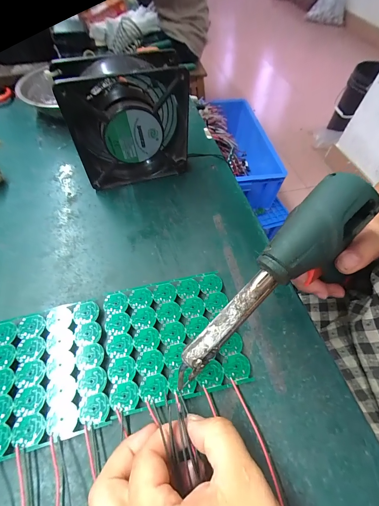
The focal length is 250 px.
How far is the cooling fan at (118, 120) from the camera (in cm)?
26.9
